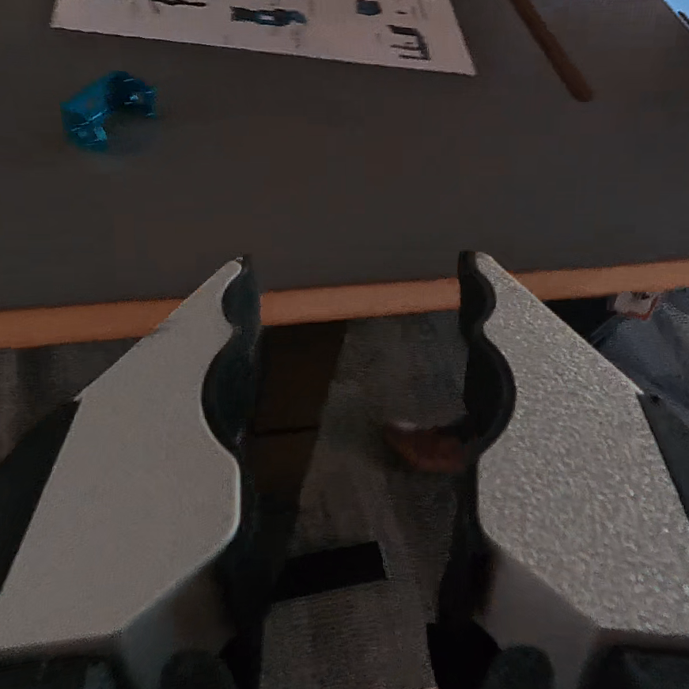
Relative to the camera, pixel (586, 613) sits at a depth of 0.065 m.
The camera's distance to pixel (283, 157) comes out to 0.371 m.
A string stretched from pixel (323, 285) to pixel (122, 289) would measure 0.097 m.
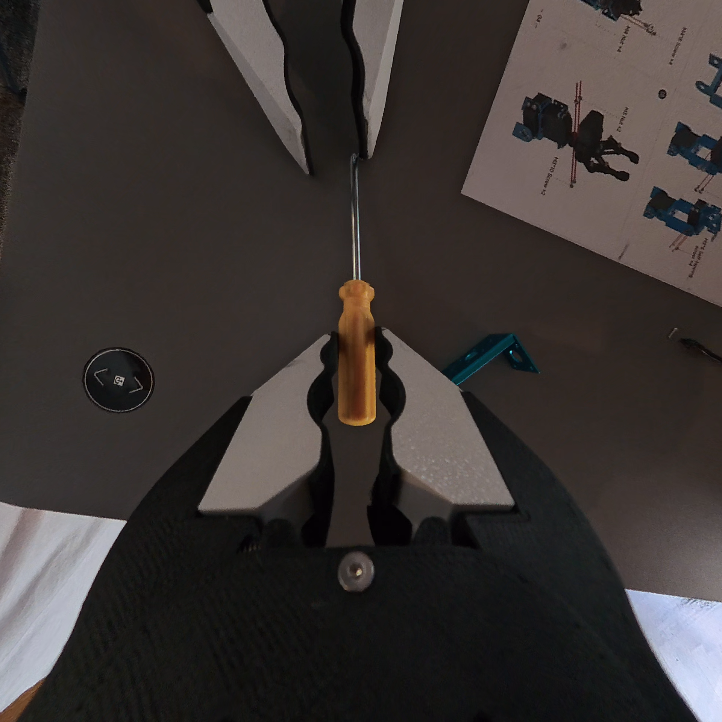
Relative to the camera, pixel (143, 52) sits at a depth of 0.152 m.
The camera's distance to pixel (363, 453) comes out to 0.178 m.
A string stretched from pixel (411, 63) to pixel (294, 541) would measure 0.228 m.
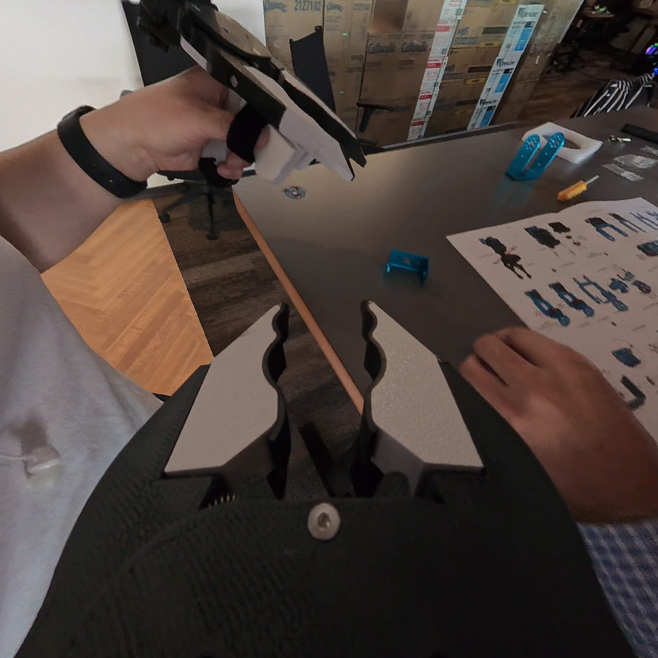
Relative to the camera, pixel (389, 102) sits at a depth of 2.643 m.
The camera's distance to pixel (12, 443) comes out to 0.149 m.
A string stretched from pixel (446, 193) to pixel (12, 443) would measure 0.525 m.
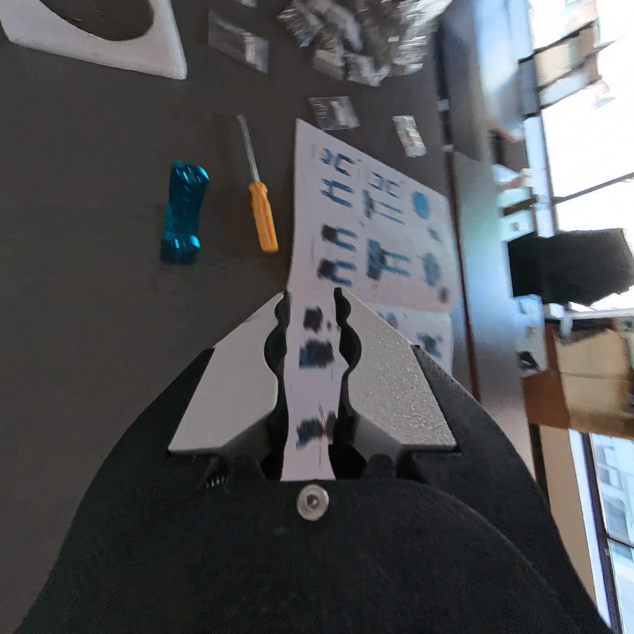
Relative to the camera, pixel (195, 6) sits at a depth of 0.261 m.
The camera's distance to pixel (472, 207) comes out to 0.502 m.
A string stretched from pixel (472, 207) to pixel (195, 6) would measure 0.488 m.
